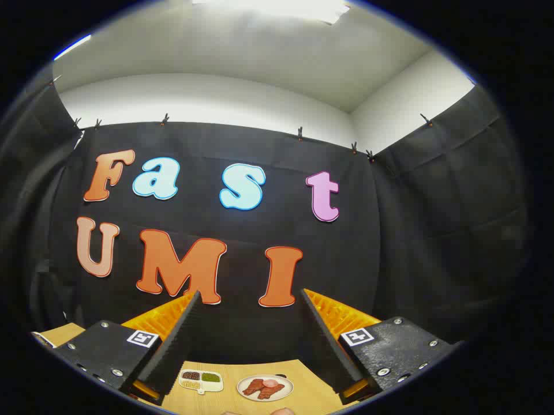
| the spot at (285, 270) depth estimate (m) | 0.71 |
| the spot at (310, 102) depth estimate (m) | 2.29 |
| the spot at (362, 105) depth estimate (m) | 2.06 |
